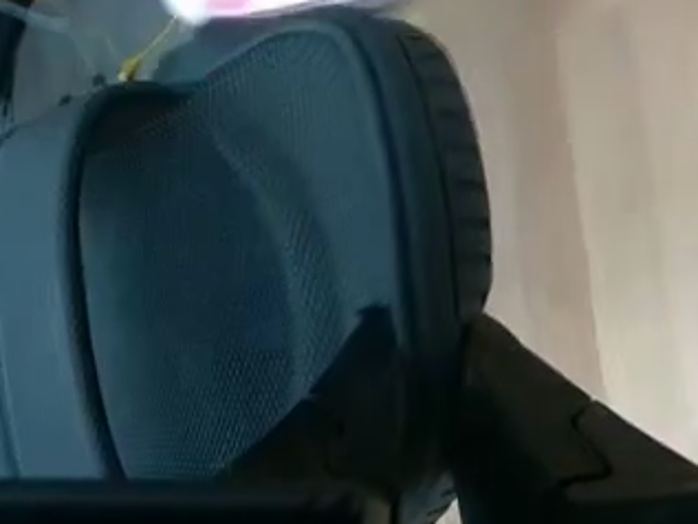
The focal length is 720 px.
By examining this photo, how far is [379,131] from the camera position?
10.7 cm

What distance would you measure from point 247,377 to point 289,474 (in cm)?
7.6

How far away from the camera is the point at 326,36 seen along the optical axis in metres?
0.12

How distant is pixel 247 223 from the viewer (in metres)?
0.14

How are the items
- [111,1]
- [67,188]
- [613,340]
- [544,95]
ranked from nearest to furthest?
[67,188]
[613,340]
[544,95]
[111,1]

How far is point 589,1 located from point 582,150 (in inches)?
3.46

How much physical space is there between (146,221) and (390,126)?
0.213 feet

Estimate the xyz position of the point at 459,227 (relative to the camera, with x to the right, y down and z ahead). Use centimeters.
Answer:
(1.6, -0.5, 10.6)

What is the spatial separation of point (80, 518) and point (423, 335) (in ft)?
0.23

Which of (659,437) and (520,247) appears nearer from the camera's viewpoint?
(659,437)

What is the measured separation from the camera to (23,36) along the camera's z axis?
15.336ft

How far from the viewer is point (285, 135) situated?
128 mm

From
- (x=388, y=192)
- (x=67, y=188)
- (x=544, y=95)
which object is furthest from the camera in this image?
(x=544, y=95)

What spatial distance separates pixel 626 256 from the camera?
0.39 m

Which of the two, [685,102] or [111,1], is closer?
[685,102]

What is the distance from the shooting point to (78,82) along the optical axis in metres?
3.84

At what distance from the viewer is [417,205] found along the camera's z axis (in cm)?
10.4

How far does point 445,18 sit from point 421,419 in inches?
17.80

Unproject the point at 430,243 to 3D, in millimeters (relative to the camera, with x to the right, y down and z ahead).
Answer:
(12, -3, 103)

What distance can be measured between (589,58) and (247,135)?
1.080 feet

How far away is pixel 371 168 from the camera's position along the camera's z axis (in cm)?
10.9

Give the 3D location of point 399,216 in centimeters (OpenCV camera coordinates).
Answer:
(0.7, -0.7, 10.4)

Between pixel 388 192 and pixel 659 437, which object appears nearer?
pixel 388 192
